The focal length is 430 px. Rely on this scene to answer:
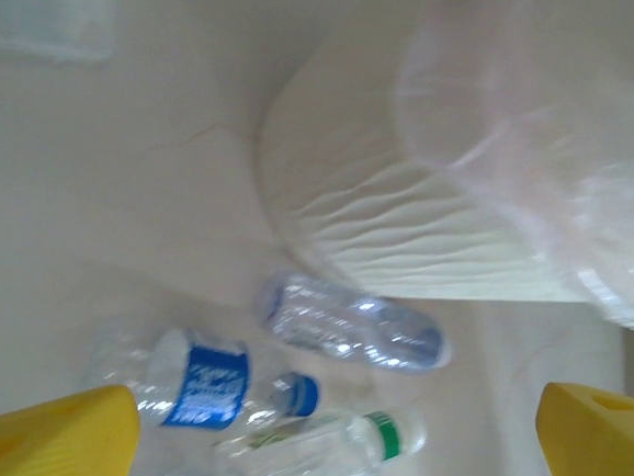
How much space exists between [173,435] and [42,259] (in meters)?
0.139

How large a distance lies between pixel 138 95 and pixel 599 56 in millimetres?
281

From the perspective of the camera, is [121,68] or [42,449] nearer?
[42,449]

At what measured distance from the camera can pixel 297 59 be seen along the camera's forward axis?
389 millimetres

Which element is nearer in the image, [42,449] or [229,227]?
[42,449]

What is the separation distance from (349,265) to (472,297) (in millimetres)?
85

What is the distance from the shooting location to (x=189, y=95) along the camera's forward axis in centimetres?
32.7

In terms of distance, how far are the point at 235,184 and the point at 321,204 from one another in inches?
3.50

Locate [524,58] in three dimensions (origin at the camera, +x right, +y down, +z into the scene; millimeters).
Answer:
(66, -57, 135)

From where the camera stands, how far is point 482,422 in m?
0.451

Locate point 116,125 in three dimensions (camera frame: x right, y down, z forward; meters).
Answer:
(-0.135, -0.076, 0.295)

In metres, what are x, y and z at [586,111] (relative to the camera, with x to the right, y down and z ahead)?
(0.082, -0.039, 0.128)

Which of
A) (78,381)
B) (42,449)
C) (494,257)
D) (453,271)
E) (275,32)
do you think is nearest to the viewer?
(42,449)

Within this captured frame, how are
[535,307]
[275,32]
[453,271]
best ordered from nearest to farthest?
[453,271] → [275,32] → [535,307]

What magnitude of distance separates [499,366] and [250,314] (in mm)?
314

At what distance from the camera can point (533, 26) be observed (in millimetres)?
132

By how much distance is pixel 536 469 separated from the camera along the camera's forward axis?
0.491 meters

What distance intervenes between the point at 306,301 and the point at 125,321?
4.69 inches

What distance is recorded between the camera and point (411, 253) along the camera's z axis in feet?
0.807

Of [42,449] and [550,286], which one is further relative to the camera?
[550,286]

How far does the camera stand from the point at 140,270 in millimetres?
288

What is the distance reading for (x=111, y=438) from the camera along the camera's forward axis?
8.5cm

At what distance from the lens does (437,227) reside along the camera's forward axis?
21.5 cm
